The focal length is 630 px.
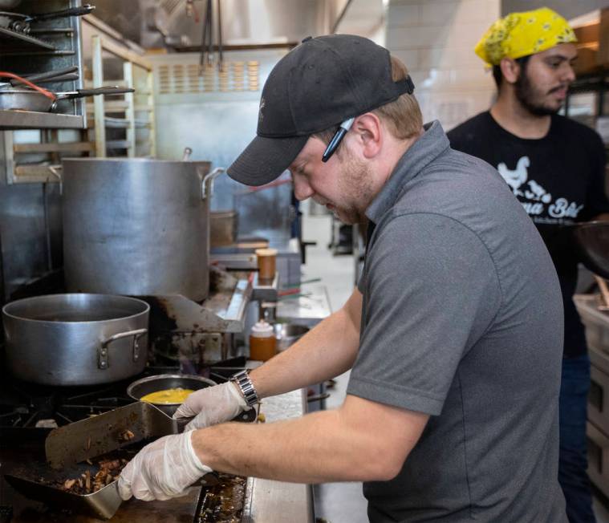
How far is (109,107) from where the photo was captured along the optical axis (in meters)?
3.17

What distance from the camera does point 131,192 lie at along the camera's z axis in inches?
74.9

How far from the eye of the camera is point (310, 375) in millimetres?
1510

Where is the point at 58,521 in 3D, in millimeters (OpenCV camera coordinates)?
(-443, 468, 1138)

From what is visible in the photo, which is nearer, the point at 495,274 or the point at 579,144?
the point at 495,274

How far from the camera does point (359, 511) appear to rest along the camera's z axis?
2.93 m

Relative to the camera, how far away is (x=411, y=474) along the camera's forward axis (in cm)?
112

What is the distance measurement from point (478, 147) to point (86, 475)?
1.81m

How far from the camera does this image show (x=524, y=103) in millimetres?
2381

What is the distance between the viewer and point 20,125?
1324 mm

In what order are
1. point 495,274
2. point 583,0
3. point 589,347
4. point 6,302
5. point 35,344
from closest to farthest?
point 495,274 < point 35,344 < point 6,302 < point 589,347 < point 583,0

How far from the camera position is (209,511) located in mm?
1209

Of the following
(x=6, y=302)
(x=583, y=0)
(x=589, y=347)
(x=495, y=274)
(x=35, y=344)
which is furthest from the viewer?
(x=583, y=0)

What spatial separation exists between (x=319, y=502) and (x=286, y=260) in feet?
4.60

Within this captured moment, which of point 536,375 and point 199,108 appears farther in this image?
point 199,108

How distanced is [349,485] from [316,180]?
2.41 meters

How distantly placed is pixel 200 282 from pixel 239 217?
1.95 metres

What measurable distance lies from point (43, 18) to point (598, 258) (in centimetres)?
186

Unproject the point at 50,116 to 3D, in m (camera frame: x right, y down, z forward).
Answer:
(-0.59, -0.33, 1.46)

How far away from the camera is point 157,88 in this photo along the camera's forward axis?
397 cm

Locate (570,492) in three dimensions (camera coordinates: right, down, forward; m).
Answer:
(0.99, 0.86, 2.36)

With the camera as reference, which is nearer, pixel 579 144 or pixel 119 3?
pixel 579 144

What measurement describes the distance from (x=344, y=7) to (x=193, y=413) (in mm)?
2883
